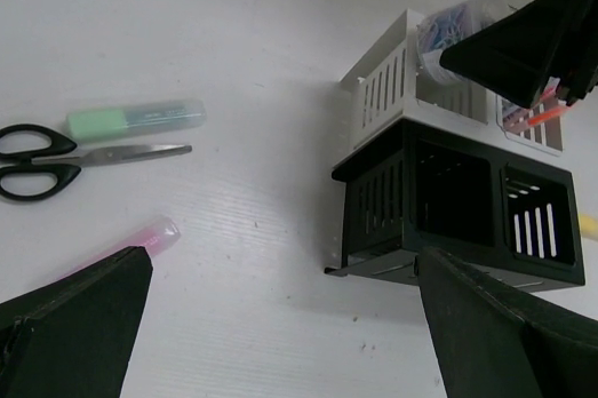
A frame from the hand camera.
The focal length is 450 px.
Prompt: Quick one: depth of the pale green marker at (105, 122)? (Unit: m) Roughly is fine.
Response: ~0.37m

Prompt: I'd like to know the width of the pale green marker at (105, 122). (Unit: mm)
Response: ~26mm

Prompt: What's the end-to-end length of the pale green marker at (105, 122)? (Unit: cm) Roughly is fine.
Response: ~12cm

